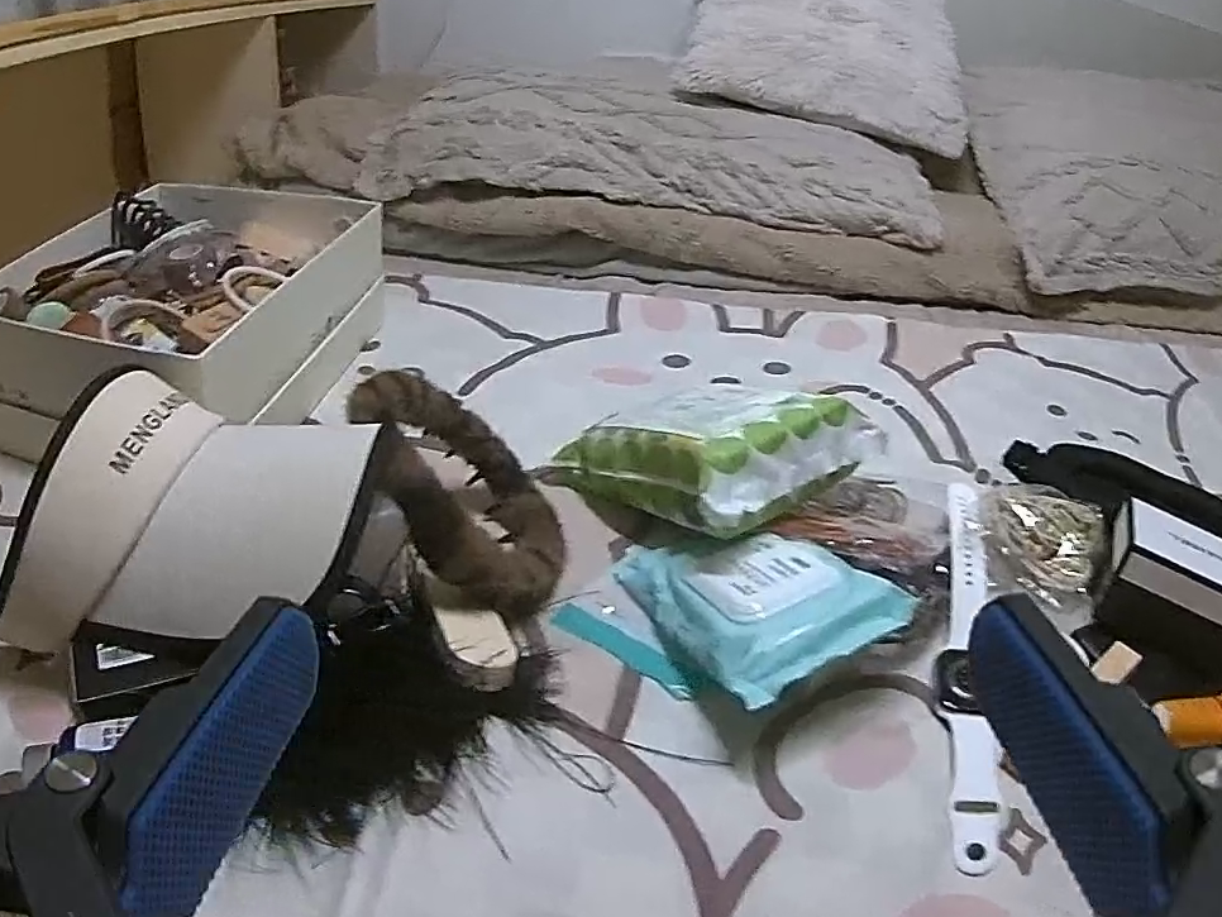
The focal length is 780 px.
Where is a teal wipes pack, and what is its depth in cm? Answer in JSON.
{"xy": [759, 602], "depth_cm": 35.5}
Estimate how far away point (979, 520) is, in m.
0.437
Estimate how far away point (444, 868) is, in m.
0.262
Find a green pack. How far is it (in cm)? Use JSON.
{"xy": [721, 457], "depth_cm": 39.6}
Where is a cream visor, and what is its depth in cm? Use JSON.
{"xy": [165, 514], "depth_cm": 29.7}
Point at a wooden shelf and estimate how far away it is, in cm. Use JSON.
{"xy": [13, 84], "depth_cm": 65.8}
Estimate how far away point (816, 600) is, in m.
0.350
